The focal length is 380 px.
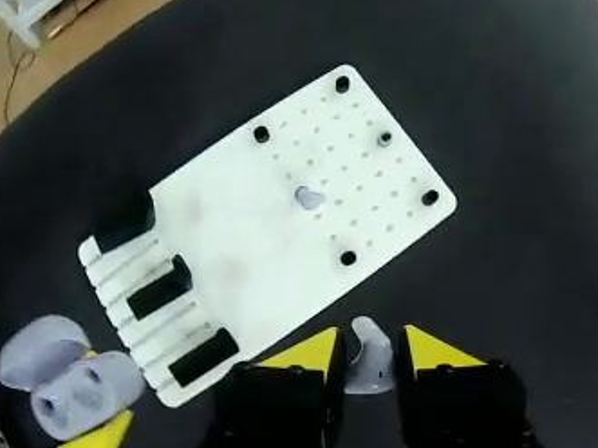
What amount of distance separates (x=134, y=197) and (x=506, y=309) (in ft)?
1.017

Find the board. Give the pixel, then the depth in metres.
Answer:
[371,161], 0.299 metres

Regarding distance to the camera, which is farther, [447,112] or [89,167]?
[89,167]

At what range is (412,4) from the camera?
1.068 ft

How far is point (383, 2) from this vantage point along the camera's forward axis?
328 mm

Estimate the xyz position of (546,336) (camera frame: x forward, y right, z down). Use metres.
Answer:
(0.270, 0.207, 0.104)

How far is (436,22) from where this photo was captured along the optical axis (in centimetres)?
32.0

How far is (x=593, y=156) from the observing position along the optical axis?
289 millimetres

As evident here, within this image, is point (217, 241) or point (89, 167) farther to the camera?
point (89, 167)

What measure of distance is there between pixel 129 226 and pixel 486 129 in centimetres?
31.2

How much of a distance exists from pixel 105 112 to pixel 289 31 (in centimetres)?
19.7

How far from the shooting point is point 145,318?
0.963ft

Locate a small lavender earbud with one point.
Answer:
[367,360]

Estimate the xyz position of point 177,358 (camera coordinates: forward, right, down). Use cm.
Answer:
(28.8, -10.2, 10.9)

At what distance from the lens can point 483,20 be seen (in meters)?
0.318

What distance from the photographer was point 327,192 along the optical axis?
0.976ft

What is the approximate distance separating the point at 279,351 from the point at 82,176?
0.242 m

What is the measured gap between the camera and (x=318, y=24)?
0.328 m
